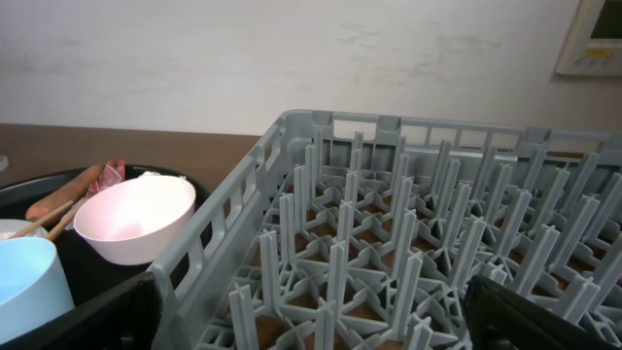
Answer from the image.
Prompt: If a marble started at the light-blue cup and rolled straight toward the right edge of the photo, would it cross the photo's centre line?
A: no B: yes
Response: B

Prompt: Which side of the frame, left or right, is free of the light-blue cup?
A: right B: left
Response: A

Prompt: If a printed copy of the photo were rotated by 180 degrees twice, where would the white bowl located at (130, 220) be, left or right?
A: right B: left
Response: B

